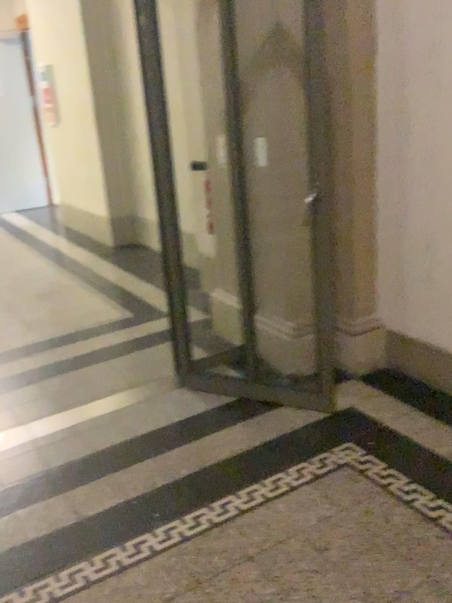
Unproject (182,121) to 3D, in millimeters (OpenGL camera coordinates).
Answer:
(-317, 1317, -4633)

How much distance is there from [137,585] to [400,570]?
0.83m

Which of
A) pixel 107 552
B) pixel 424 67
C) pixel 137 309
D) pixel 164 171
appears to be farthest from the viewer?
pixel 137 309

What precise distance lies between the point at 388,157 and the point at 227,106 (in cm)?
89

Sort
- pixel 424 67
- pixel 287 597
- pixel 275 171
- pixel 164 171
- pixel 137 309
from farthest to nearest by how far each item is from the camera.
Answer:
pixel 137 309 → pixel 275 171 → pixel 164 171 → pixel 424 67 → pixel 287 597

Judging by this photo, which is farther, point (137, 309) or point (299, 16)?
point (137, 309)

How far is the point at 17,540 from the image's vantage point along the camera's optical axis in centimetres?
233

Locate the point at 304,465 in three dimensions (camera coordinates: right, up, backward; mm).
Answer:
(318, -657, -2645)

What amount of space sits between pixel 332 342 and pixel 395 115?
1167 mm

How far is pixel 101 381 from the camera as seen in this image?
3.51 metres

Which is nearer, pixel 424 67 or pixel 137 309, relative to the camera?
pixel 424 67

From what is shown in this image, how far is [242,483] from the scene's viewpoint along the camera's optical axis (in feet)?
8.40

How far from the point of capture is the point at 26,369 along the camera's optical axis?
3.72 metres

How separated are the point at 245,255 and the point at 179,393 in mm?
843

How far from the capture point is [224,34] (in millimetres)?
3068

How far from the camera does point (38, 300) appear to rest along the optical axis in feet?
15.9

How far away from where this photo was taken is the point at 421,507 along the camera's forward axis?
7.71 feet

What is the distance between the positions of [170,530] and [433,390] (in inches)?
59.0

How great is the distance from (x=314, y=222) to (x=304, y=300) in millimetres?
465

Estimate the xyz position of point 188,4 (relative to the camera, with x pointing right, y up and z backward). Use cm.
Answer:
(-24, 190, -402)

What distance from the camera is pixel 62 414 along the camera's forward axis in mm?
3188

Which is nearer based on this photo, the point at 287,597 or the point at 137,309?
the point at 287,597

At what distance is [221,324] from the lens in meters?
3.82
